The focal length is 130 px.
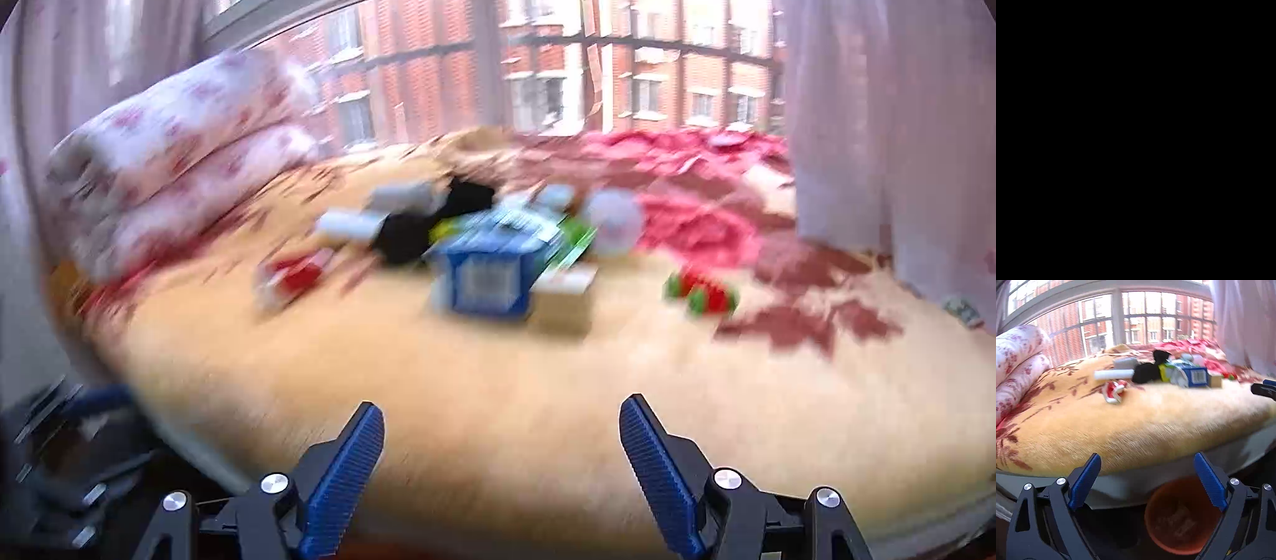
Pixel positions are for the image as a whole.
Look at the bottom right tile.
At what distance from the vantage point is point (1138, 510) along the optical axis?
464 mm

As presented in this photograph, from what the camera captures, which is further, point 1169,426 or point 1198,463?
point 1169,426

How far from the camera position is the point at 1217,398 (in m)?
0.228

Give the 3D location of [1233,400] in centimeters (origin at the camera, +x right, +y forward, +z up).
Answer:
(20.1, 21.9, 4.2)

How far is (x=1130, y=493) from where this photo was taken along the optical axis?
0.355 meters

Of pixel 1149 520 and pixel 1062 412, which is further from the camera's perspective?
pixel 1149 520

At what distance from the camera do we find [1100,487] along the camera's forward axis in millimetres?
302

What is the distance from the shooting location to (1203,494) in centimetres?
34.8

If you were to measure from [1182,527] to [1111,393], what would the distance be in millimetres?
540

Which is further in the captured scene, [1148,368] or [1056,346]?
[1056,346]

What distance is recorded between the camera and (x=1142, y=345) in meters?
0.719

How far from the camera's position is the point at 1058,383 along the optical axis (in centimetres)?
40.8

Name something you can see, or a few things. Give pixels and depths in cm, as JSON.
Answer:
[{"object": "orange bin", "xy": [1182, 515], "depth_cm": 41.0}, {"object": "white roll", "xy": [1114, 374], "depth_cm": 37.2}, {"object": "blue carton", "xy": [1197, 377], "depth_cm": 28.0}, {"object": "yellow blanket", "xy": [1147, 418], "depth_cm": 20.4}]

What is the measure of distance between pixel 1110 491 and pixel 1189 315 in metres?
1.130

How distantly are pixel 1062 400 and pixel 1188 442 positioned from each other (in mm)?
315

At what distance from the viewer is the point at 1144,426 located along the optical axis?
19.6 centimetres

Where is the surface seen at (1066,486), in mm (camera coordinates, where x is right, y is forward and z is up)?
(-45, 69, -42)

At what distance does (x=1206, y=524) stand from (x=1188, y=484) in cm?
19.5
